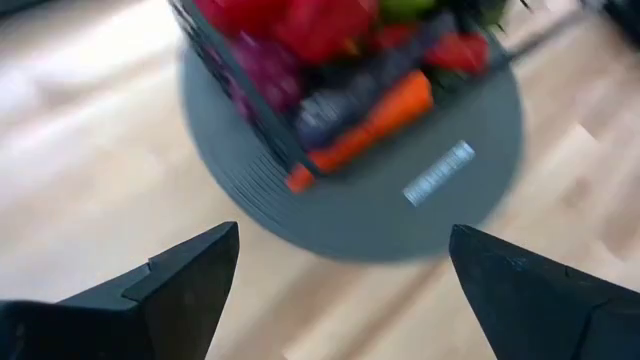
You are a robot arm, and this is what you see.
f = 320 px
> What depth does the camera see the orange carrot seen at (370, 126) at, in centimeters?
The depth is 25.5 centimeters.
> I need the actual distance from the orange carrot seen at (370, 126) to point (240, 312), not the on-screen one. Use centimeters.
Roughly 17.8 centimeters in a straight line.
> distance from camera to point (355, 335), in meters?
0.266 meters or so.
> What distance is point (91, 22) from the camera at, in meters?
Point (91, 22) sits about 0.291 meters away.
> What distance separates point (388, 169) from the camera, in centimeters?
About 31.5 centimeters from the camera.
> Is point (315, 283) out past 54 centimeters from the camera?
Nope.
